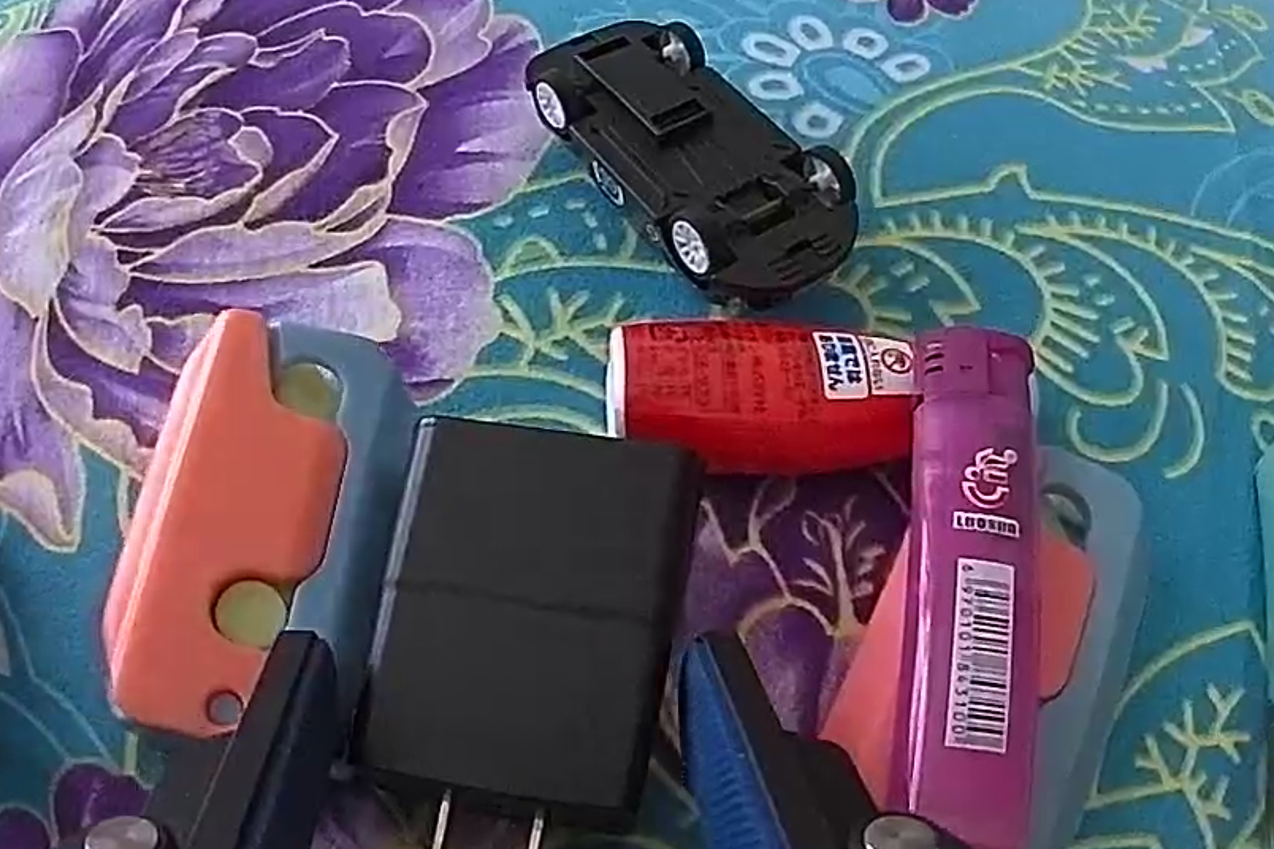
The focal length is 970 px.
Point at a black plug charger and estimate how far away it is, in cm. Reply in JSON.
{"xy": [530, 590], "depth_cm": 12.3}
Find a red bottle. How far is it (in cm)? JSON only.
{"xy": [743, 392], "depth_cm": 14.8}
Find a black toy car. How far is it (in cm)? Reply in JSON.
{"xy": [696, 178], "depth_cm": 16.8}
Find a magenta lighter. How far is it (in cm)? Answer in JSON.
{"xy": [965, 590], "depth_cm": 11.7}
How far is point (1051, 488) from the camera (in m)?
0.133
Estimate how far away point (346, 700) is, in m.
0.122
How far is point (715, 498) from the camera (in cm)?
15.8
